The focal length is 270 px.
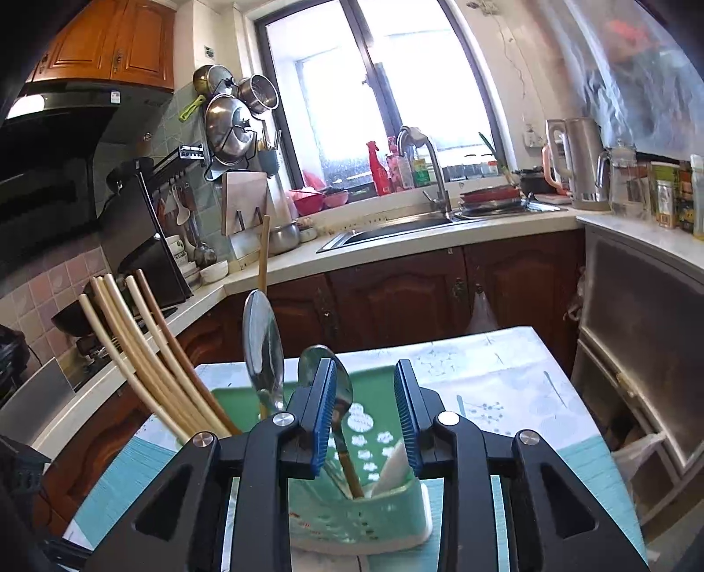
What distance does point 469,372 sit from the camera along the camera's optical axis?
11.45 inches

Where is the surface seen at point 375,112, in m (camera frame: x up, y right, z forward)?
(1.208, 0.100, 1.394)

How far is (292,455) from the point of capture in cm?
6.5

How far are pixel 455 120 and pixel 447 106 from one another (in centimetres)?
10.6

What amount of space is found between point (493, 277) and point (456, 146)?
1134mm

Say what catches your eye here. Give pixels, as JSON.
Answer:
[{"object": "holder", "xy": [374, 502]}]

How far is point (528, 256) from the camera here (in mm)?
605

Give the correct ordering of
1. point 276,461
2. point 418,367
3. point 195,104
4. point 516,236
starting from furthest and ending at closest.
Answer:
point 195,104 > point 516,236 > point 418,367 > point 276,461

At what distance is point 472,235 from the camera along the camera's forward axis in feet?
1.997

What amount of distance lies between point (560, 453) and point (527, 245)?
585 millimetres

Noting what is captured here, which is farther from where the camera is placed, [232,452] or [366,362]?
[366,362]

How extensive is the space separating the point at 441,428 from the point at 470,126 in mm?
1738

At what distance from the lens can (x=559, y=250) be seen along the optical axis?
58.1cm

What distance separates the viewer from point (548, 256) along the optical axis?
23.41 inches

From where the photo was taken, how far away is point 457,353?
1.083 ft

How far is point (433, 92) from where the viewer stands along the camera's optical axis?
123.6 centimetres

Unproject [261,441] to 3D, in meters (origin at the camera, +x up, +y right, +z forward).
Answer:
(-0.038, -0.027, 0.066)

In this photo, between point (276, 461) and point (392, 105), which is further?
point (392, 105)
